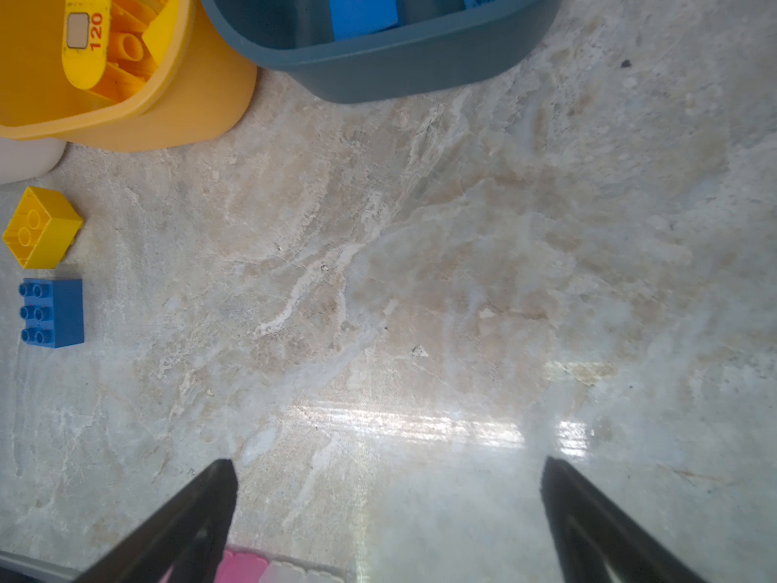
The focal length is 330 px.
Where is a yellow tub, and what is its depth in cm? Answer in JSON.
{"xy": [192, 102], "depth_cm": 16.8}
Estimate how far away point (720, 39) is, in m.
0.144
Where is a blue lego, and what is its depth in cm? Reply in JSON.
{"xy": [52, 310], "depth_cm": 24.1}
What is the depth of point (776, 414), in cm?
14.7
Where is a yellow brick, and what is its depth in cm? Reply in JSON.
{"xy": [42, 227], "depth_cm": 23.7}
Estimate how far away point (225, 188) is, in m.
0.217
